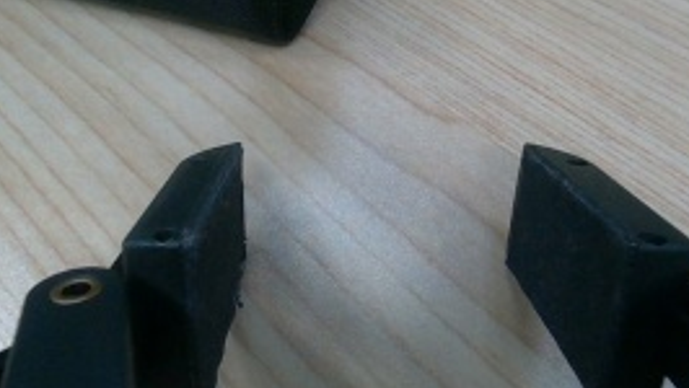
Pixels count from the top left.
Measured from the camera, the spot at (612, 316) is 7.0cm away.
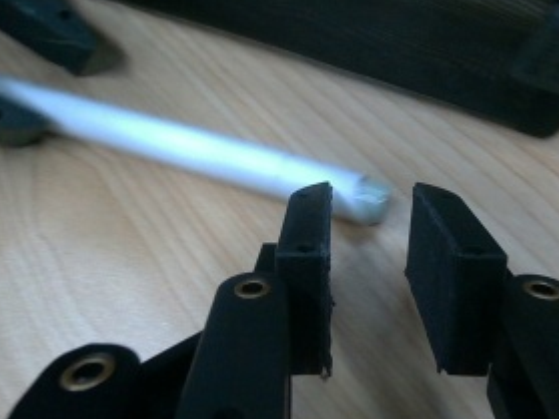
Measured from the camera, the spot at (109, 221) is 13.1cm away.
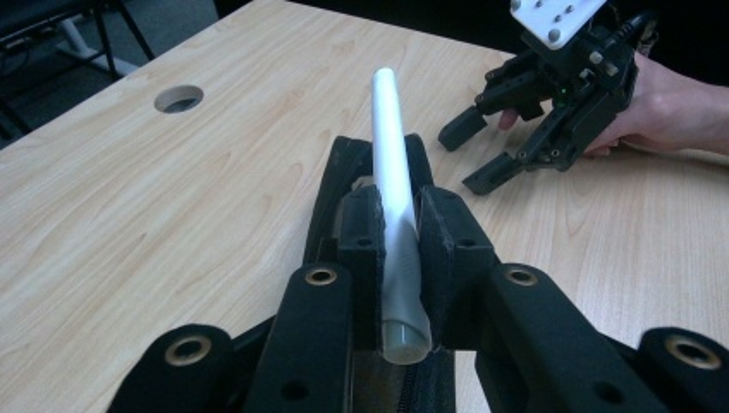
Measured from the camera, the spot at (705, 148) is 29.2cm away.
